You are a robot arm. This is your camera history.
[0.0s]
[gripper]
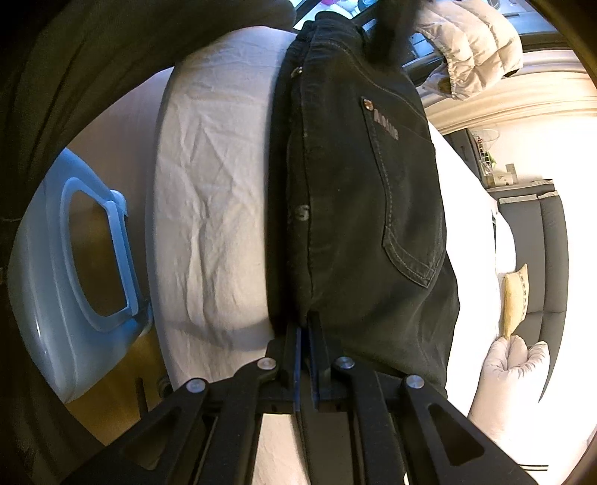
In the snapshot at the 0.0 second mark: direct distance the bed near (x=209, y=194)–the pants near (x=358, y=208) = 10 cm
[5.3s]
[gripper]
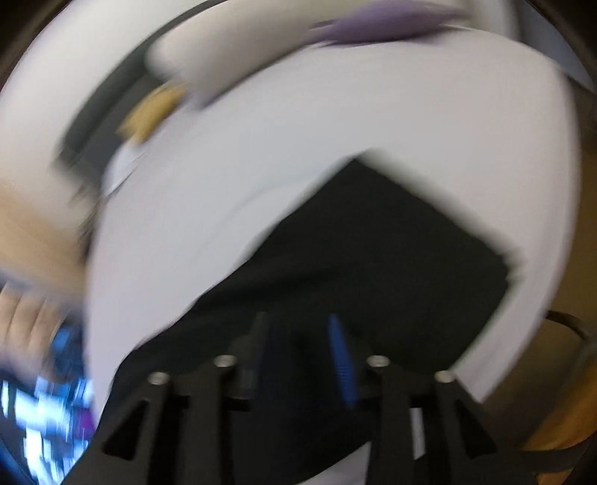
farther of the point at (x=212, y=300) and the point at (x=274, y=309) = the point at (x=212, y=300)
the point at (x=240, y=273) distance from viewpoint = 23 cm
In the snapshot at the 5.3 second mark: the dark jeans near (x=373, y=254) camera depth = 19 cm
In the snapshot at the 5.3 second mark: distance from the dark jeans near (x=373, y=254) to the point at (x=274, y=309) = 10 cm
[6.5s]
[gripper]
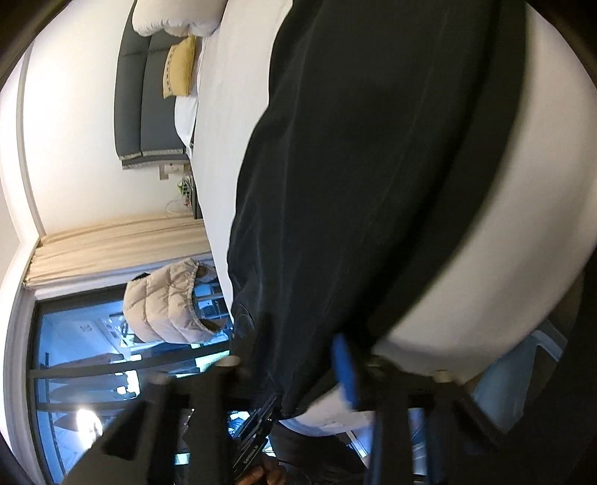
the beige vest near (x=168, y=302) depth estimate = 117 cm
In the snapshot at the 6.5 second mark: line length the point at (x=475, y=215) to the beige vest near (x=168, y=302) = 141 cm
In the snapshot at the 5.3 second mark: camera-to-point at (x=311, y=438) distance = 13 cm
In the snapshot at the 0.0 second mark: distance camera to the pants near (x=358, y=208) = 16 cm
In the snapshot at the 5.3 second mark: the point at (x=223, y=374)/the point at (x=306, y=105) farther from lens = the point at (x=306, y=105)
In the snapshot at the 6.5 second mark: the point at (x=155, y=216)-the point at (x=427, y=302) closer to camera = the point at (x=427, y=302)
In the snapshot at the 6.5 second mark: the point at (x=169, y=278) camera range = 123 cm
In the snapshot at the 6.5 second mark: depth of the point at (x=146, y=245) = 162 cm
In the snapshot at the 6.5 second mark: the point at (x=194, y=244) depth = 178 cm
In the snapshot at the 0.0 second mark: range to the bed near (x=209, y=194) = 12 cm
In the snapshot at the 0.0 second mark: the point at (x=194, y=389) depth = 6 cm
